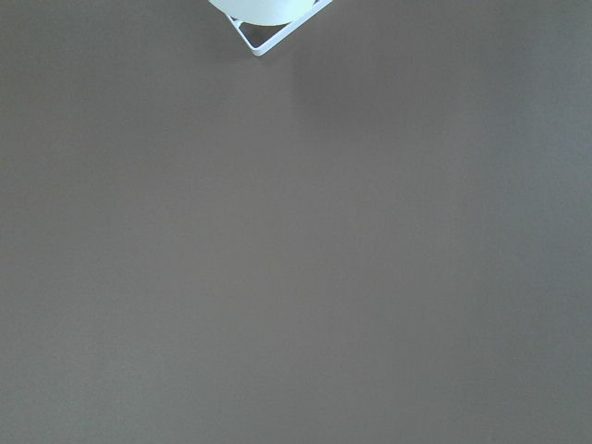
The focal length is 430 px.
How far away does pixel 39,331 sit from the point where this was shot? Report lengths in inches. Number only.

12.2

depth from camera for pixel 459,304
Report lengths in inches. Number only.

11.6

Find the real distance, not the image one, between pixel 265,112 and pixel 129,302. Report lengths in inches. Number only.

6.4

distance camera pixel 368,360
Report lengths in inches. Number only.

11.8

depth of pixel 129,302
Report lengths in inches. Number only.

12.0

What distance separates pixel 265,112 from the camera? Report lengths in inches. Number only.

11.4

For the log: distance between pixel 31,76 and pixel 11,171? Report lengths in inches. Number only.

2.7

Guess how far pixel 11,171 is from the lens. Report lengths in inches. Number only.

11.8

